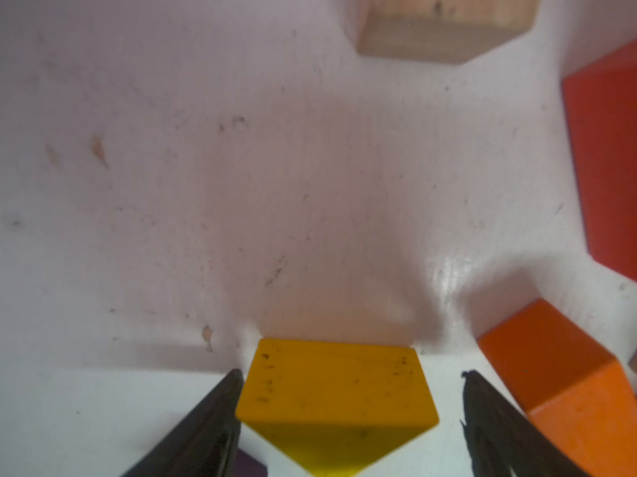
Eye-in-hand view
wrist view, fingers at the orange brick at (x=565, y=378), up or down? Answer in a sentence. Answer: Go up.
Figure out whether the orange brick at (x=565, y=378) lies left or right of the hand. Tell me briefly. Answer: Should be right.
